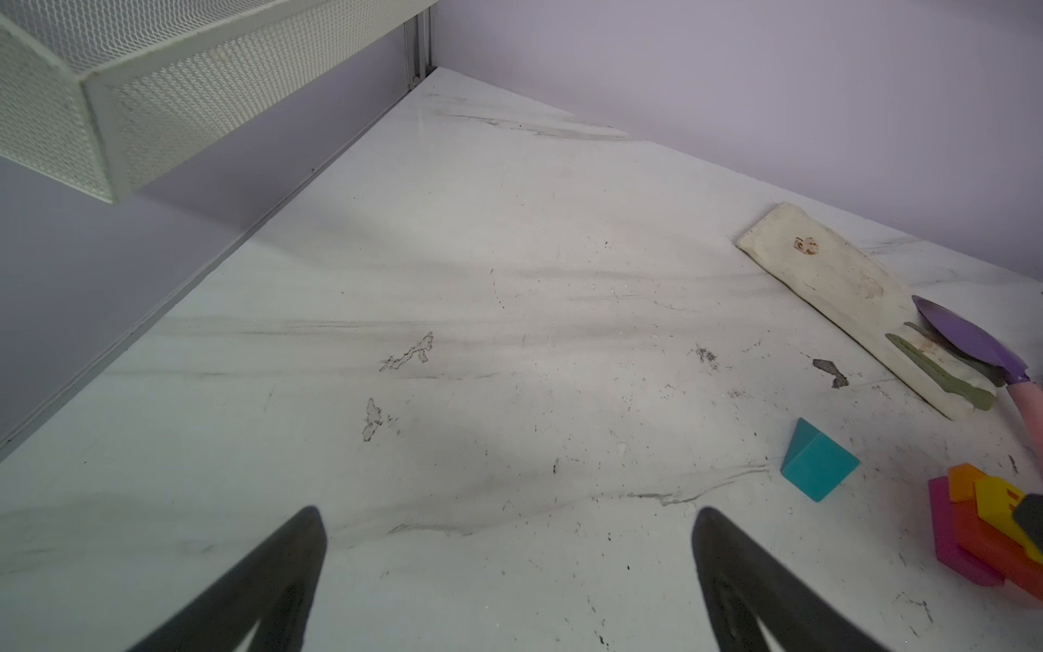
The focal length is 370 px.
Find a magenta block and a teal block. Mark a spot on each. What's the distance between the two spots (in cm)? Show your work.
Magenta block: pixel (947, 535), depth ≈ 26.0 cm
Teal block: pixel (816, 465), depth ≈ 26.6 cm
Difference across the image ≈ 9.8 cm
Depth difference = 26.6 - 26.0 = 0.6 cm
Distance = sqrt(difference across the image^2 + depth difference^2) = sqrt(9.8^2 + 0.6^2) = 9.8 cm
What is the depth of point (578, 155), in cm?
46.3
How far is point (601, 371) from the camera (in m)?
0.300
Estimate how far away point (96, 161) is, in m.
0.131
